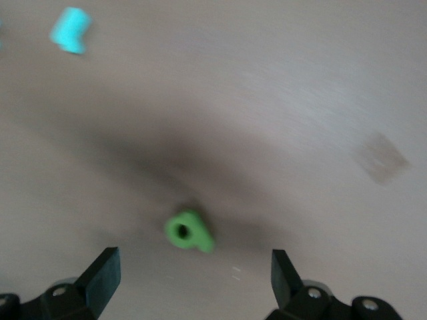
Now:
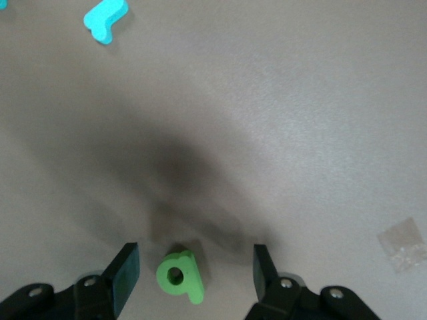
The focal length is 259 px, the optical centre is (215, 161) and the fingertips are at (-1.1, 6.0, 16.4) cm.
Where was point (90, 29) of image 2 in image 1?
[61, 43]
